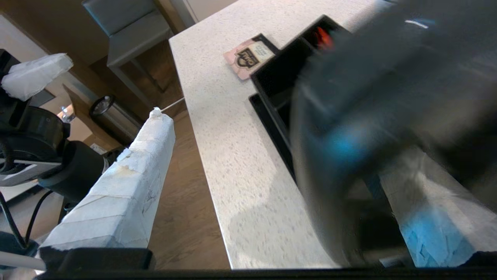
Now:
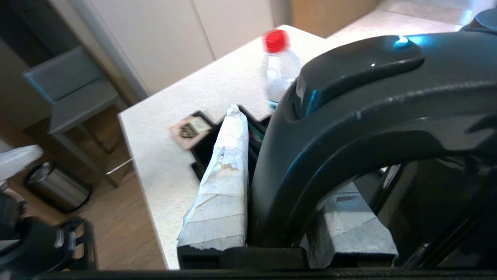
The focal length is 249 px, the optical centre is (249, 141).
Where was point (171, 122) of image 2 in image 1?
[225, 48]
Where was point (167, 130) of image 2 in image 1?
[221, 56]
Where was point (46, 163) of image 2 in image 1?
[107, 97]
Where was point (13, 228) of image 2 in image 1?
[55, 150]
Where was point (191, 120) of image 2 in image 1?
[250, 45]
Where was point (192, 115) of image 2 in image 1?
[252, 39]
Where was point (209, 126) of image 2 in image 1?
[271, 53]
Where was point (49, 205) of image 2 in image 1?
[110, 137]
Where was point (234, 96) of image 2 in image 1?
[306, 16]
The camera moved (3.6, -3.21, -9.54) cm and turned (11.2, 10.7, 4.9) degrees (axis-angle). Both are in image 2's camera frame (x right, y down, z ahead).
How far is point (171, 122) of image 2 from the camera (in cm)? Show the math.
Same point in image 1: (225, 48)
Lens distortion: small
Corrected for the turn = (225, 48) rotated by (-11.2, -10.7, -4.9) degrees = (173, 102)
Parallax in y = 102 - 122 = -20 px
Pixels from centre = 102 - 141 = -39 px
Depth = (focal length * move down - pixels from centre * move ahead) / parallax = (249 * (-3.21) - (-39) * (-9.54)) / (-20) = (-799.29 - 372.06) / (-20) = -1171.35 / (-20) = 58.6 cm
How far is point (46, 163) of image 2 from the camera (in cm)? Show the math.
Same point in image 1: (107, 97)
Lens distortion: small
Corrected for the turn = (107, 97) rotated by (-11.2, -10.7, -4.9) degrees = (38, 159)
Parallax in x = 38 - 46 = -8 px, too small to triangulate
Depth ≈ 148.0 cm
